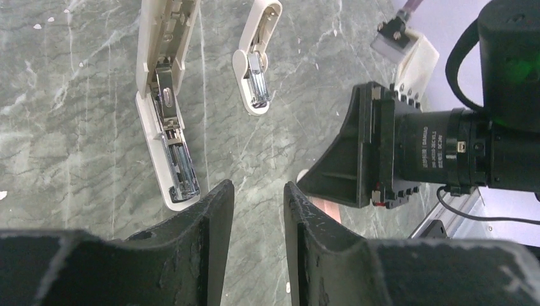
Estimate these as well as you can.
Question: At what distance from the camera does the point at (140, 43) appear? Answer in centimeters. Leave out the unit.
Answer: 17.9

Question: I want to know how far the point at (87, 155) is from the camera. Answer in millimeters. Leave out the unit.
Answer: 202

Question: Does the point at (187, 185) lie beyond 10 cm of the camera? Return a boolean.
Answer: True

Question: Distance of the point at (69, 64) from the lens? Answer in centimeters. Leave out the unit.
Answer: 20.5

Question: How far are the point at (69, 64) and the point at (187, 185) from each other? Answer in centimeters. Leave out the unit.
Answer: 12.7

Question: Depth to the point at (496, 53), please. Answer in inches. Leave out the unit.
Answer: 5.3

